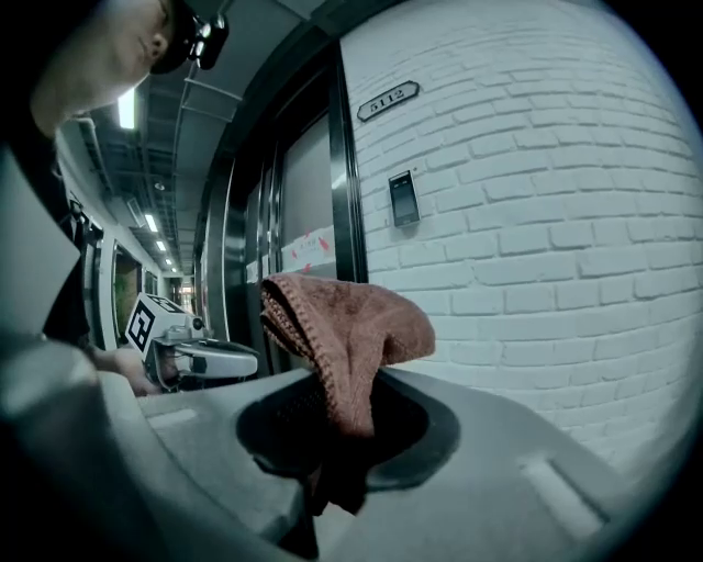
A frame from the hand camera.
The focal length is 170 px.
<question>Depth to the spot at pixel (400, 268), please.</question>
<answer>~45.4 cm</answer>
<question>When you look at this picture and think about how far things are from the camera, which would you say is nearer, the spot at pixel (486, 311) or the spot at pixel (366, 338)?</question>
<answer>the spot at pixel (366, 338)</answer>
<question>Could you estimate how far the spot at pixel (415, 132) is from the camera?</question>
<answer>~39.7 cm</answer>
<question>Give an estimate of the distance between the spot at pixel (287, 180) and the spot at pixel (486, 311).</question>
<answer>~153.1 cm</answer>
